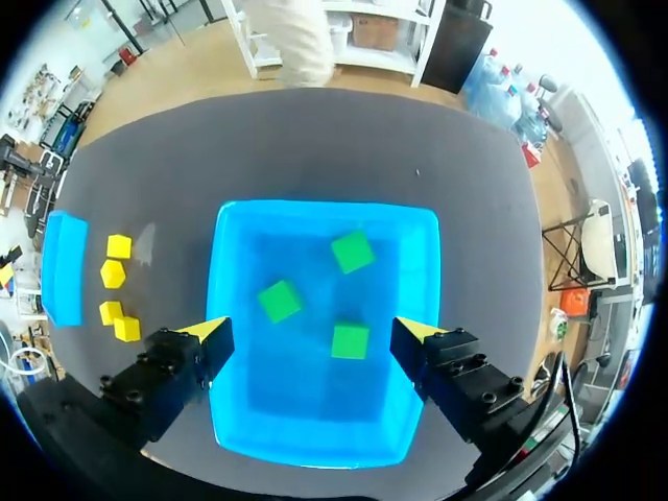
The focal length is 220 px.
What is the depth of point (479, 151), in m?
0.231
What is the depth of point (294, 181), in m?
0.237
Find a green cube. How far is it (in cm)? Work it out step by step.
Location: (353, 253)
Opposite edges: (346, 236), (360, 268)
Size in the image = sqrt((360 - 346)**2 + (268 - 236)**2) = 35 px
True size ~ 2.9 cm
Distance from the camera = focal length * true size / size in the image = 220 * 2.9 / 35 = 18.2 cm
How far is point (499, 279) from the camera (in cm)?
20.3
